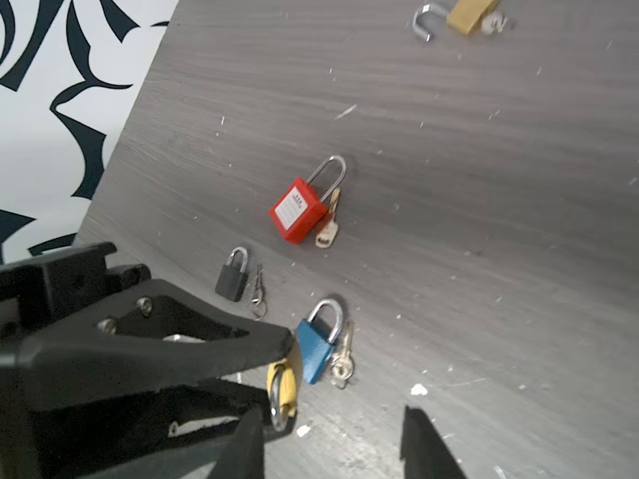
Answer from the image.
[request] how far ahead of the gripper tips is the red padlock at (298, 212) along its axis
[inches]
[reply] 9.9 inches.
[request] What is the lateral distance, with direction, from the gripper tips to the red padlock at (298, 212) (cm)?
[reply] Left: 3.1 centimeters.
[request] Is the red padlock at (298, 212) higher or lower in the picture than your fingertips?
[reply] Higher.
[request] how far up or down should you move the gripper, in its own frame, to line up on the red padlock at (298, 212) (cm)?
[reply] Down: 7.1 centimeters.
